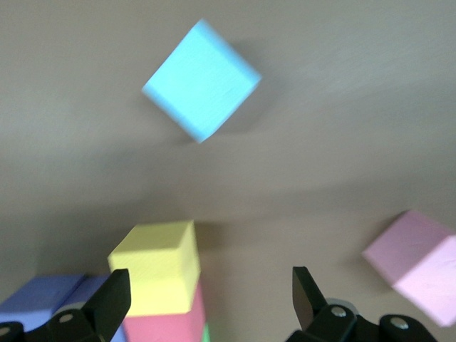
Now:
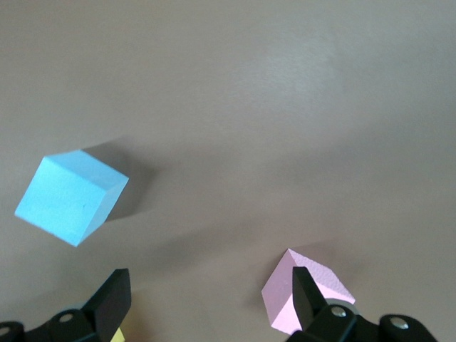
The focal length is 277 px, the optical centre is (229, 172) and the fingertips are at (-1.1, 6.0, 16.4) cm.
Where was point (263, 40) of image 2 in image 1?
out of view
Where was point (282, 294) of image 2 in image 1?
[410, 254]
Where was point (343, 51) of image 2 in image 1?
out of view
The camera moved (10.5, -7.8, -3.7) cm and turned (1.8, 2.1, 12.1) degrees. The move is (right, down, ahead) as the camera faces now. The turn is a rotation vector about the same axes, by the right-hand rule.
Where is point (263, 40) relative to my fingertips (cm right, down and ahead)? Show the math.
In image 1: out of view, so can't triangulate
Depth by eye ≈ 27.7 cm
Right of the camera = (x - centre x) · depth / focal length = (263 - 229) · 27.7 / 277 = 3.4 cm
Down from the camera = (y - centre y) · depth / focal length = (40 - 172) · 27.7 / 277 = -13.2 cm
From the fingertips = (right, down, depth) - fingertips = (3.4, -13.2, 27.7) - (-1.1, 6.0, 16.4) = (4.5, -19.2, 11.3) cm
If I closed now, would that point be between the fingertips? no
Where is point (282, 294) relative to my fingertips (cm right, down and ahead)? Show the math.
In image 1: (410, 254)
Lens distortion: small
Corrected for the turn = (410, 254) rotated by (-1.8, -2.1, -12.1) degrees = (411, 223)
Parallax in x = 411 - 282 = 129 px
Pixels from centre = 411 - 229 = 182 px
Depth = (focal length · move right - pixels from centre · move ahead) / parallax = (277 · 10.5 - 182 · (-3.7)) / 129 = (2908.5 - (-673.4)) / 129 = 3581.9 / 129 = 27.8 cm
Right of the camera ≈ 5.3 cm
Down from the camera ≈ 12.4 cm
From the fingertips = (right, down, depth) - fingertips = (5.3, 12.4, 27.8) - (-1.1, 6.0, 16.4) = (6.4, 6.4, 11.4) cm
If I closed now, would that point be between the fingertips? no
